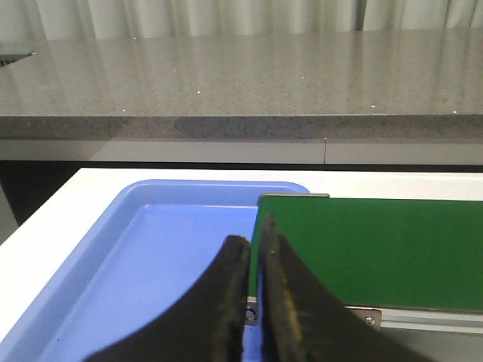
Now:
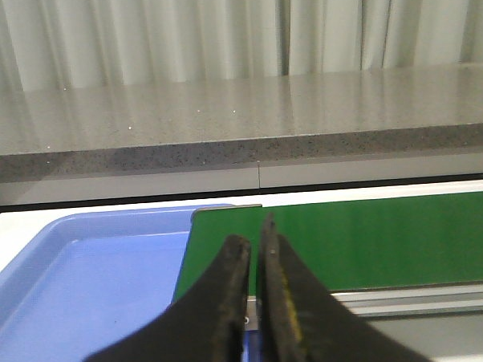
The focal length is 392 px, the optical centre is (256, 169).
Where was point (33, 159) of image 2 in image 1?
[110, 121]
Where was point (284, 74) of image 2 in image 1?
[357, 29]
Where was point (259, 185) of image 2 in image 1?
[325, 161]
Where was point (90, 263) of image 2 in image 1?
[161, 230]
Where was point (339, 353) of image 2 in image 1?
on the gripper
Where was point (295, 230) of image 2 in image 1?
[363, 229]
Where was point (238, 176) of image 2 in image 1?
[303, 151]
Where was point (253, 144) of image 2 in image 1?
[321, 121]
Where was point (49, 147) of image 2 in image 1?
[124, 110]
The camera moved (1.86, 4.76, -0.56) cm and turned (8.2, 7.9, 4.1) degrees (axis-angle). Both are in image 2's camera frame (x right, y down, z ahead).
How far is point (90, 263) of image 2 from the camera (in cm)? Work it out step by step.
Same point in image 1: (161, 230)
Lens distortion: small
Without the rotation = (161, 230) rotated by (-8.2, -7.9, -4.1) degrees = (104, 303)
Shift in y = 303 - 263 = 40 px
Pixels from centre = 303 - 169 = 134 px
Depth = (focal length * move down - pixels from centre * move ahead) / shift = (392 * 4.76 - 134 * (-0.56)) / 40 = (1865.92 - (-75.04)) / 40 = 1940.96 / 40 = 48.5 cm
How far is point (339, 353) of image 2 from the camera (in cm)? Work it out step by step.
Same point in image 1: it moves with the camera, so can't triangulate
Estimated depth: about 6.0 cm
